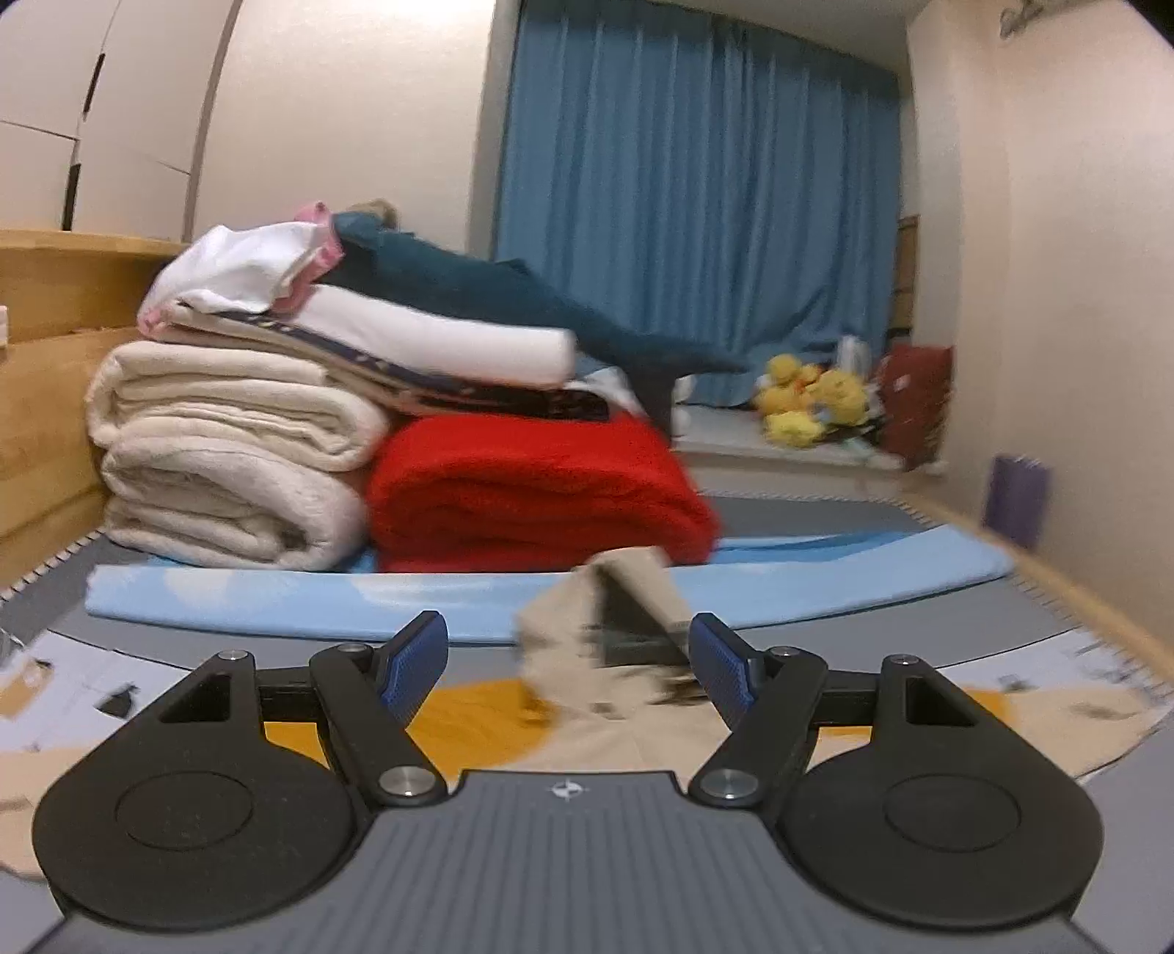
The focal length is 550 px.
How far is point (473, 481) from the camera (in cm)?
78.2
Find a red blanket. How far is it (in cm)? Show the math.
Position in the image: (467, 492)
Edge pixels: (367, 493), (696, 491)
Size in the image = sqrt((696 - 367)**2 + (493 - 491)**2) = 329 px
Actual size ~ 50.8 cm
Depth = focal length * actual size / size in the image = 550 * 50.8 / 329 = 84.9 cm
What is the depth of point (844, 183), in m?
1.823
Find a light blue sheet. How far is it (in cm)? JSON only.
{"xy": [943, 558], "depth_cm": 92.4}
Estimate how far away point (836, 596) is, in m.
0.826
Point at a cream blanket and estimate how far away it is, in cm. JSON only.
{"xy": [283, 405], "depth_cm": 78.1}
